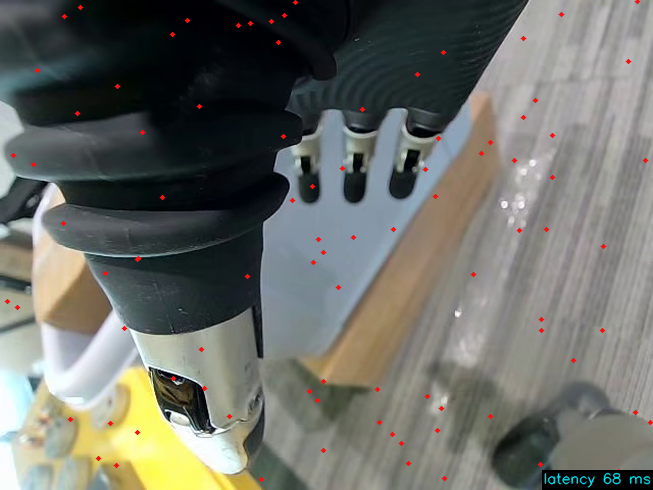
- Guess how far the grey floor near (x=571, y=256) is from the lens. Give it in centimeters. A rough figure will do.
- Around 52 cm
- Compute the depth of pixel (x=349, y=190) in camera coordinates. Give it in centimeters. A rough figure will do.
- Around 18 cm
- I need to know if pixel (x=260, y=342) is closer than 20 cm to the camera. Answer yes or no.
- Yes
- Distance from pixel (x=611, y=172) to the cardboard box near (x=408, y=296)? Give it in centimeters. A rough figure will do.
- Around 42 cm
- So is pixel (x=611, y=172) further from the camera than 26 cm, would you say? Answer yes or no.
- Yes
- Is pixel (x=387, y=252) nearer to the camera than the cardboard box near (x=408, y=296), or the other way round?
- Pixel (x=387, y=252)
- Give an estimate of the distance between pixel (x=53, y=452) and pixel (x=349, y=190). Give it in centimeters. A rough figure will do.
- Around 100 cm
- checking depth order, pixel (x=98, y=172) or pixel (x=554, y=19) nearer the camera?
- Pixel (x=98, y=172)
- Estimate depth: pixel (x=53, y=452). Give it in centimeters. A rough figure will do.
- Around 74 cm
